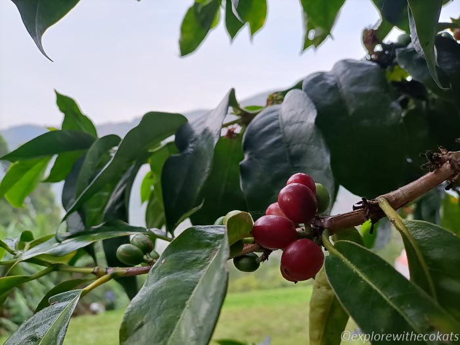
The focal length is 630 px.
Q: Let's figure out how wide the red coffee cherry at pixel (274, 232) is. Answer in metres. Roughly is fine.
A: About 0.01 metres.
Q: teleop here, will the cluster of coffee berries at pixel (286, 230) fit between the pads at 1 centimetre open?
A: No.
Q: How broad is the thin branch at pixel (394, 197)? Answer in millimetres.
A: About 7 millimetres.
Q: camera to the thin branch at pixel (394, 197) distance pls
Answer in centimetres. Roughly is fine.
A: About 22 centimetres.
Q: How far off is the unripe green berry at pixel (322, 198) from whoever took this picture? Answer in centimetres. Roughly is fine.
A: About 24 centimetres.
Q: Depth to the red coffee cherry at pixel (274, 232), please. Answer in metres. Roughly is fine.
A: About 0.22 metres.
